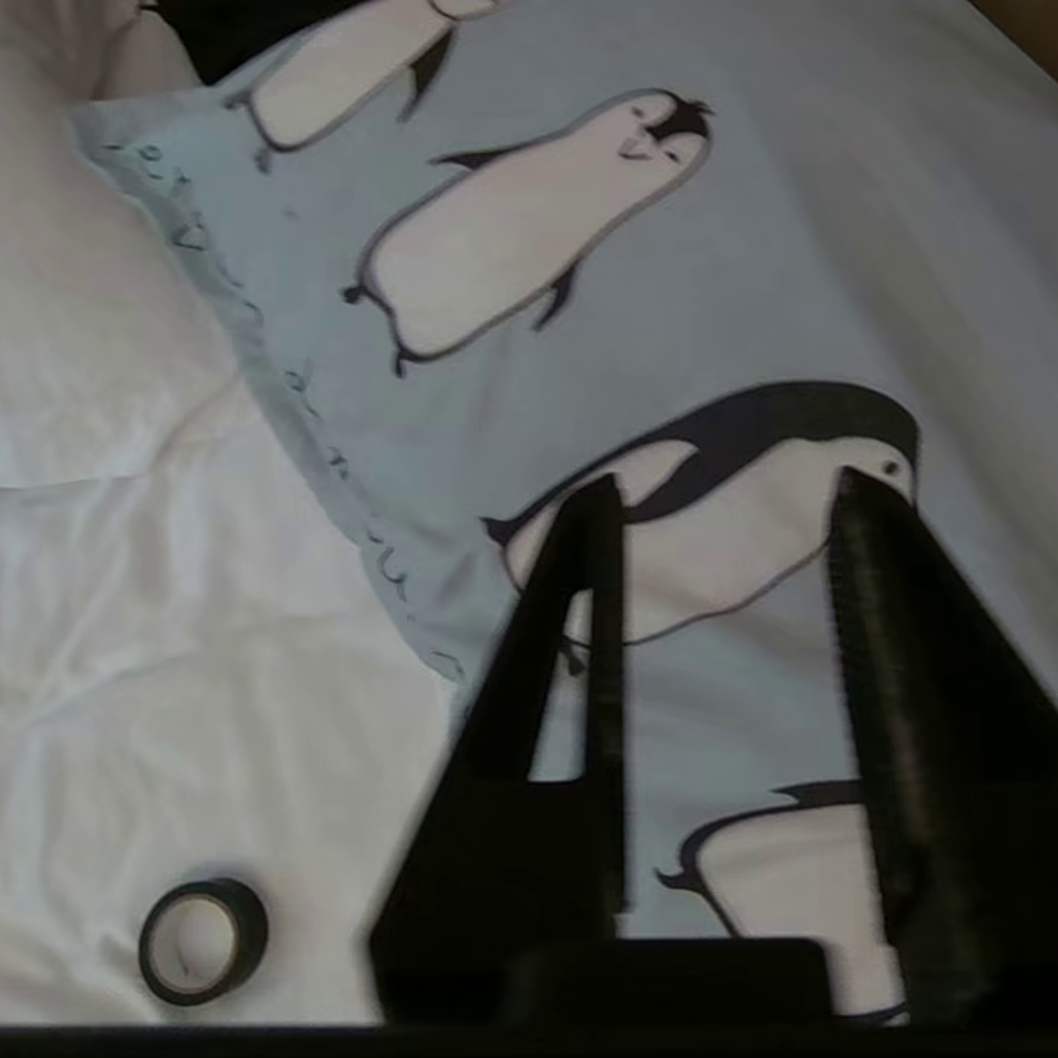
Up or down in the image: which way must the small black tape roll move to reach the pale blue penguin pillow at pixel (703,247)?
Up.
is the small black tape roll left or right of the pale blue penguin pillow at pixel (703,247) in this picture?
Left.
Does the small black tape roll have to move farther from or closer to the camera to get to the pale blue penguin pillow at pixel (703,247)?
Closer.
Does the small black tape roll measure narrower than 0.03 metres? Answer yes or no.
No.
